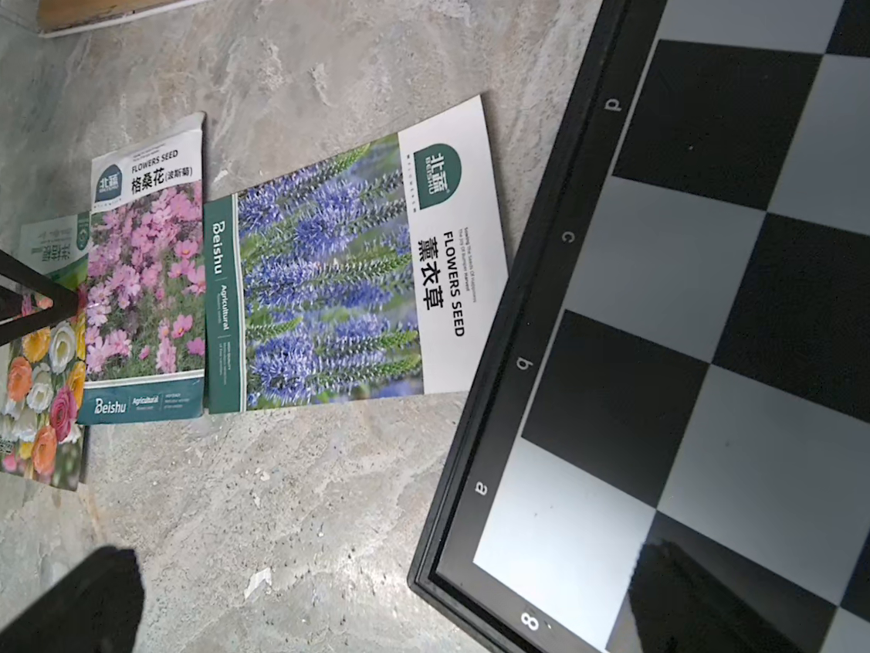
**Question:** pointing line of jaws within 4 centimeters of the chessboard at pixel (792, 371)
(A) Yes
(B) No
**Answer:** (B) No

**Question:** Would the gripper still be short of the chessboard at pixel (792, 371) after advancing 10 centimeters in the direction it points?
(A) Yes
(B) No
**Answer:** (B) No

